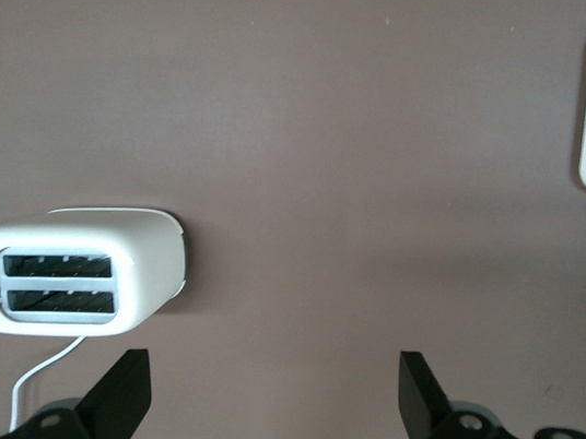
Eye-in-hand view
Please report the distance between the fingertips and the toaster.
approximately 0.401 m
